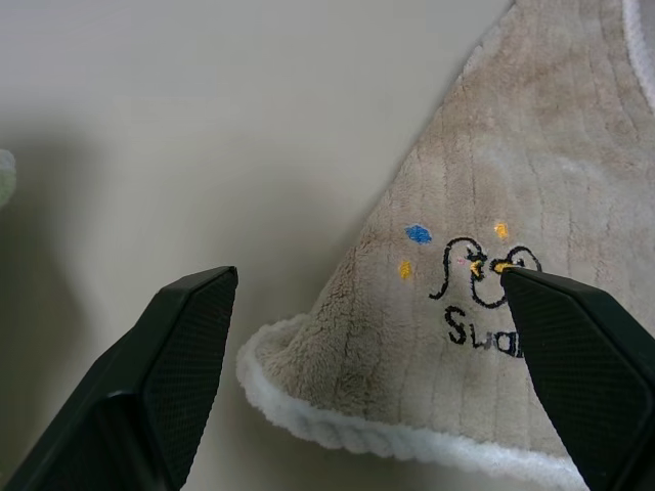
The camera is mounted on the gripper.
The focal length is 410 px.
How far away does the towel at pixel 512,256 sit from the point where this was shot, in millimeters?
150 mm.
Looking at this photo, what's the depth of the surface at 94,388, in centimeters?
5.7 cm.
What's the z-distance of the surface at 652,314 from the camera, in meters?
0.149 m.
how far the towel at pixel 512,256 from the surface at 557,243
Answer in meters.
0.022 m.
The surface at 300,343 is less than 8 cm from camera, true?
No.
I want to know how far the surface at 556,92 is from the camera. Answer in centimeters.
20.6 cm.
